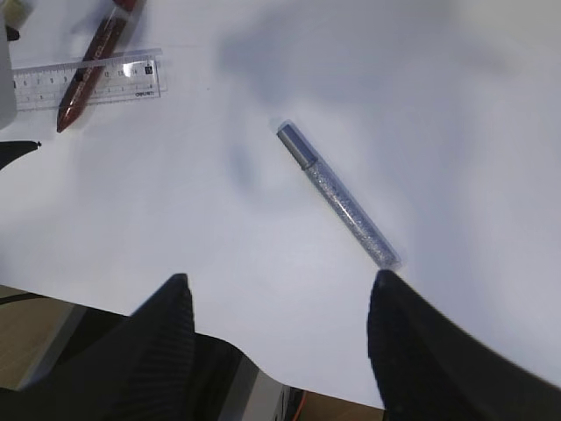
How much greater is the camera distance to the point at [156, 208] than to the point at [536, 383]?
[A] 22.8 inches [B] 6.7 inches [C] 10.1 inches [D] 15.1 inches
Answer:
C
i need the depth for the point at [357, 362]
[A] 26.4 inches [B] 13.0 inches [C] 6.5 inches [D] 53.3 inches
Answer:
B
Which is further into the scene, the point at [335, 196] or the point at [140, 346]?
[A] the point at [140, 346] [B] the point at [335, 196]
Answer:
B
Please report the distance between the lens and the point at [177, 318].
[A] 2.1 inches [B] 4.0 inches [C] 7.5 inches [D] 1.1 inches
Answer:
B
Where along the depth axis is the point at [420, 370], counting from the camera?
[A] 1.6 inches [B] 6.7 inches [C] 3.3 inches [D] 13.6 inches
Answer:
C
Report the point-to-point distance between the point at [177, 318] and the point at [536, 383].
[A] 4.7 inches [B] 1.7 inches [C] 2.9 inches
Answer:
C
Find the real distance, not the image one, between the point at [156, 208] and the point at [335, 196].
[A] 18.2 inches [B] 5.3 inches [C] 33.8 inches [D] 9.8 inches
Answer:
B
